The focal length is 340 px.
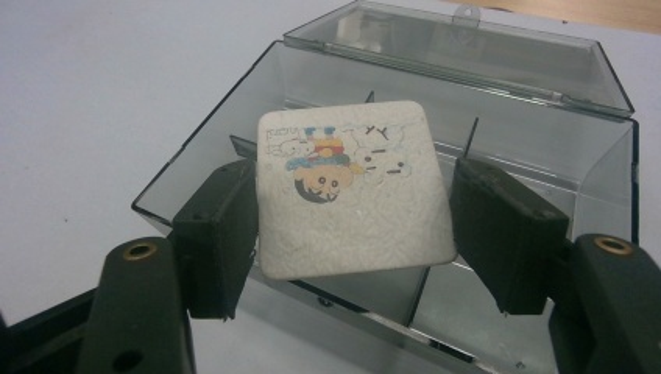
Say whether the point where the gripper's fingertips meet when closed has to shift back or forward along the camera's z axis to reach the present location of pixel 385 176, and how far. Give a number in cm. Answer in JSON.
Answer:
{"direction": "back", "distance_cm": 1.9}

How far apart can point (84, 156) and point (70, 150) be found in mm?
14

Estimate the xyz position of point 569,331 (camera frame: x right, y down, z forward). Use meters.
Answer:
(0.045, 0.027, 0.064)

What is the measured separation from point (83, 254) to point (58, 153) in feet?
0.286

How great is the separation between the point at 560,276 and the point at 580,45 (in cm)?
25.3

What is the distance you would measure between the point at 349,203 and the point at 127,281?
54 mm

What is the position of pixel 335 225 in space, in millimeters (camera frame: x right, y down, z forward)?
(2, 10, 91)

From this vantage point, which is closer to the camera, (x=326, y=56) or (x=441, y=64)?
(x=326, y=56)

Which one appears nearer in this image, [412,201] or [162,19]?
[412,201]

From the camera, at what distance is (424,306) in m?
0.150

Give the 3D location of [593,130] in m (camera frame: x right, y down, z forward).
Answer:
(0.122, -0.026, 0.155)

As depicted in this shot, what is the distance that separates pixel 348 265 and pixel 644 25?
321 mm

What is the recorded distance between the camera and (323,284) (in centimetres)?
15.9

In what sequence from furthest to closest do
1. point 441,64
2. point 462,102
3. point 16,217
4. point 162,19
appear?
point 162,19
point 441,64
point 16,217
point 462,102

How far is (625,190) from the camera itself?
0.129 metres

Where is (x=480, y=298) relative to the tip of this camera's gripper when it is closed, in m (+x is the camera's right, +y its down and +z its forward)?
(0.058, 0.043, 0.037)

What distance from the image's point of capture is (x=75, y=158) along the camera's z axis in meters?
0.218

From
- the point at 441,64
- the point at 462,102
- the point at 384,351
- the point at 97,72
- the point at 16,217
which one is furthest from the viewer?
the point at 97,72

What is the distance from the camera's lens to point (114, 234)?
18.4cm

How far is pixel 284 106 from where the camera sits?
224mm

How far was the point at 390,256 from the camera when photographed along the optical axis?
3.46 inches

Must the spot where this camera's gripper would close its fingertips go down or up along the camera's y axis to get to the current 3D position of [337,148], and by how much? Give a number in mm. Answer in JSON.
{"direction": "up", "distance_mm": 17}

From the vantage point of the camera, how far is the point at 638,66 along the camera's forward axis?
225 millimetres

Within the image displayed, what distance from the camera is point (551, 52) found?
242 mm

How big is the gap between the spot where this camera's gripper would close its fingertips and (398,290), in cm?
6.3

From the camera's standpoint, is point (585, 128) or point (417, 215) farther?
point (585, 128)

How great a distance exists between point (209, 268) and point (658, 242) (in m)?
0.201
